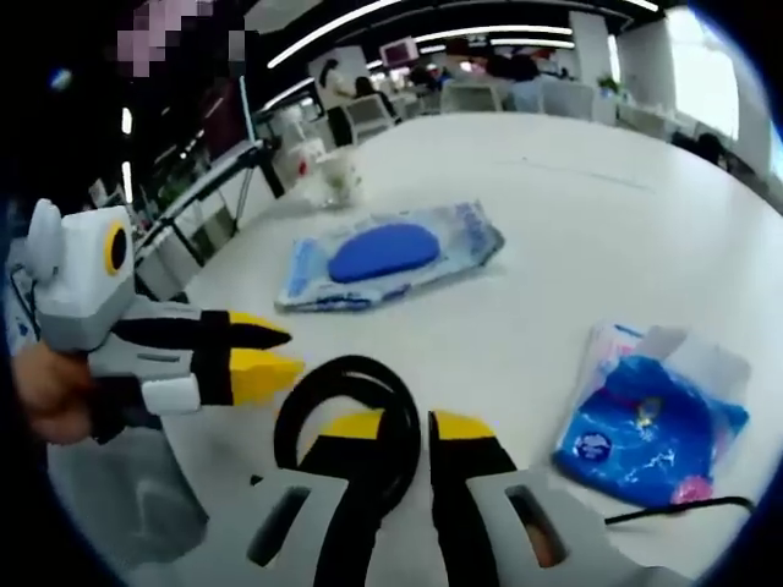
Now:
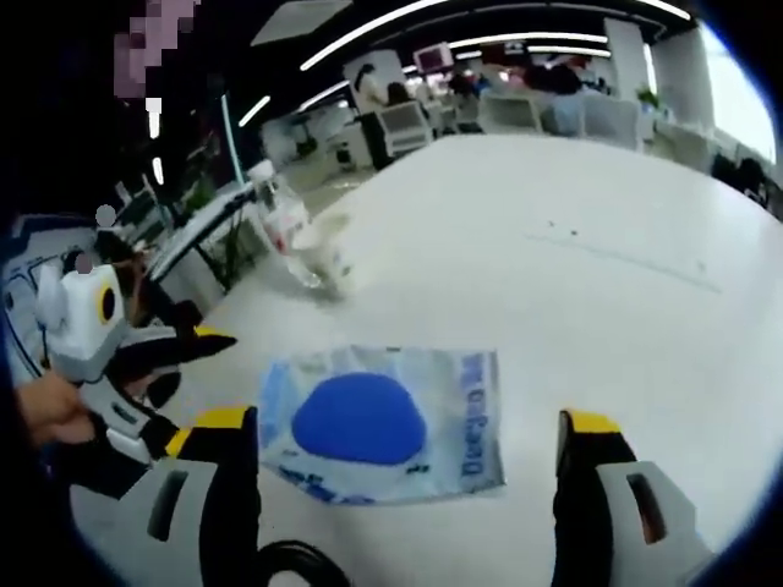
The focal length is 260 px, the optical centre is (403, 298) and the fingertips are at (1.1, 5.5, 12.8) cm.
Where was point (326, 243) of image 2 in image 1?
[344, 157]
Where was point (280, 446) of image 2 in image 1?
[316, 286]
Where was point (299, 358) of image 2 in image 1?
[328, 231]
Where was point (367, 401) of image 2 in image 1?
[391, 237]
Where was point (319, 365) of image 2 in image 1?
[345, 232]
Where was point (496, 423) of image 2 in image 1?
[488, 221]
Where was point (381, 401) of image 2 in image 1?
[401, 234]
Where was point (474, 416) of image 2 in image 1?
[472, 223]
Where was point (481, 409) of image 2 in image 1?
[475, 218]
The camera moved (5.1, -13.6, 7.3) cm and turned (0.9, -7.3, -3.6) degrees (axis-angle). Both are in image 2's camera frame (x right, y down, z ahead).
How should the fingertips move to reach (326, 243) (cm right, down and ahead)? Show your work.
In image 1: (344, 157)
Lens distortion: too large to triangulate
Depth ≈ 24.5 cm
Right of the camera ≈ -7.7 cm
Down from the camera ≈ -5.4 cm
Offset = (right, down, depth) - fingertips = (-7.7, -5.4, 24.5) - (1.1, 5.5, 12.8) = (-8.8, -10.9, 11.7) cm
If I closed now, would that point be between the fingertips? no
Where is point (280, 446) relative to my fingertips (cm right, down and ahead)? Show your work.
In image 1: (316, 286)
Lens distortion: too large to triangulate
Depth ≈ 17.5 cm
Right of the camera ≈ -10.4 cm
Down from the camera ≈ 12.6 cm
Offset = (right, down, depth) - fingertips = (-10.4, 12.6, 17.5) - (1.1, 5.5, 12.8) = (-11.5, 7.1, 4.7) cm
If I closed now, would that point be between the fingertips? no
